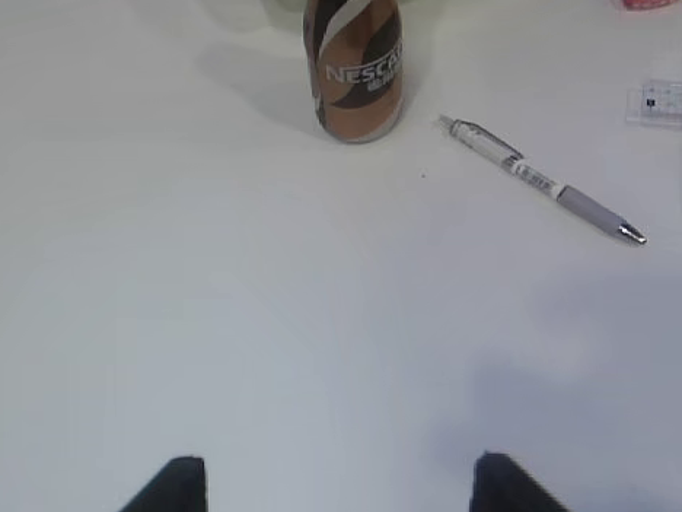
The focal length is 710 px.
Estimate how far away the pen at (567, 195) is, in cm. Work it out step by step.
Real span ≈ 15.0 cm
Edge pixels: (441, 116), (643, 243)
Apparent span = √((643 - 441)² + (243 - 116)²) = 239 px
Depth = focal length · real span / apparent span = 710 · 15.0 / 239 = 44.6 cm
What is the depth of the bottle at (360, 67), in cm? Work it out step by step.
Real span ≈ 5.4 cm
Edge pixels: (309, 67), (401, 67)
Apparent span = 401 - 309 = 92 px
Depth = focal length · real span / apparent span = 710 · 5.4 / 92 = 41.7 cm
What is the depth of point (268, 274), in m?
0.433
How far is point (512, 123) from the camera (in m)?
0.463
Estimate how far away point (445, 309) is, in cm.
41.0
